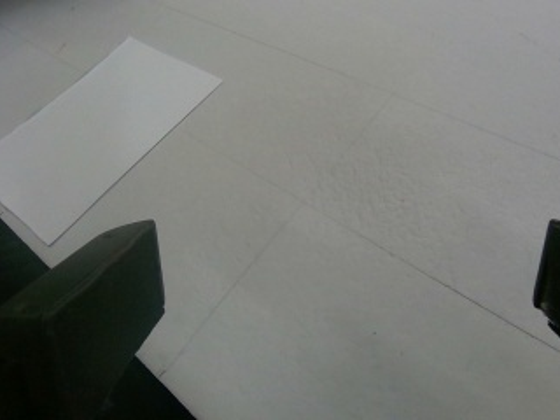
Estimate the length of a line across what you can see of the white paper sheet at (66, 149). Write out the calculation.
True span ≈ 14.7 cm
Endpoints: (7, 207), (165, 56)
Span in the image = √((165 - 7)² + (207 - 56)²) = 219 px
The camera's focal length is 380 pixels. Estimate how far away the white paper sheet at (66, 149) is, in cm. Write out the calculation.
Depth = focal length · true span / span in the image = 380 · 14.7 / 219 = 25.5 cm
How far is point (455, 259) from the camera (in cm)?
17.8
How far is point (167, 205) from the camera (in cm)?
21.5
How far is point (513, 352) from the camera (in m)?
0.16
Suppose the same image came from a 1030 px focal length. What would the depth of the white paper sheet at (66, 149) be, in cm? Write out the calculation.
Depth = focal length · true span / span in the image = 1030 · 14.7 / 219 = 69.1 cm
